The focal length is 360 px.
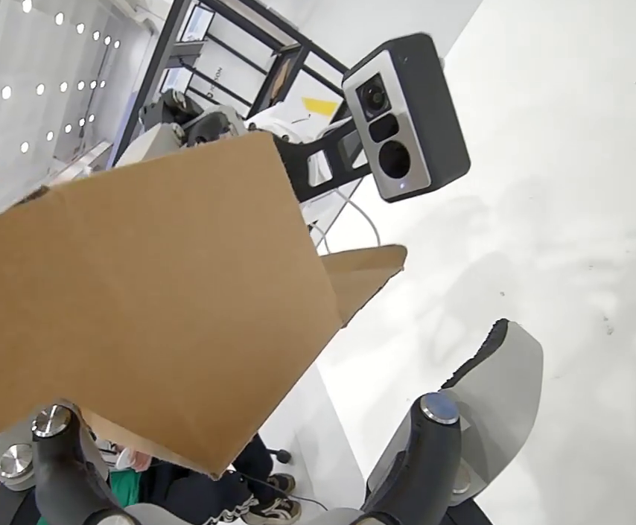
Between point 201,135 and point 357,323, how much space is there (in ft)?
1.144

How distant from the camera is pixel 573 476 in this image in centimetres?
23.3

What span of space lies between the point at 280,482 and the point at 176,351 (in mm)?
1638

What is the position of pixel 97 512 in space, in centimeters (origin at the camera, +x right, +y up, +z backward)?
(-3.9, -4.4, -5.3)

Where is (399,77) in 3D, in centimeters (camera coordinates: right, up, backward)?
(3.2, 7.6, -16.0)

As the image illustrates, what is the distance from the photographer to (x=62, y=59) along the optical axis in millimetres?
4833

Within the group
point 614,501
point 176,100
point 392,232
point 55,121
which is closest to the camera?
point 176,100

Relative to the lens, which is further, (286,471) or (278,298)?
(286,471)

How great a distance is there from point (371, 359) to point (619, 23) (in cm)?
39.3

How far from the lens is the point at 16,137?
4.468m

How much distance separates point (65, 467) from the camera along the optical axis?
59 mm

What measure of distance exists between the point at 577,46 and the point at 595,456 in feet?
1.187

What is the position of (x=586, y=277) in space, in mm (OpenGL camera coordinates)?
(196, -12, -286)

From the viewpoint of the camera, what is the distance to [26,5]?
3.885 m

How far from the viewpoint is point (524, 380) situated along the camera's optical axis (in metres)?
0.082

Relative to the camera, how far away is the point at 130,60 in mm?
5383

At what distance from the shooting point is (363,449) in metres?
0.375

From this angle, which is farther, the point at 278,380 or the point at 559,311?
the point at 559,311

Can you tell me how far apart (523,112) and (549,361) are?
0.255 metres

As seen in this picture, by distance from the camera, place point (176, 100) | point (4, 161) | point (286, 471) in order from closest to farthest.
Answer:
point (176, 100)
point (286, 471)
point (4, 161)

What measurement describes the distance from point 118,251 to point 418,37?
6.08 inches

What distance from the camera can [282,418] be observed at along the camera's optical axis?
180.8 cm

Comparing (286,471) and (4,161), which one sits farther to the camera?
(4,161)
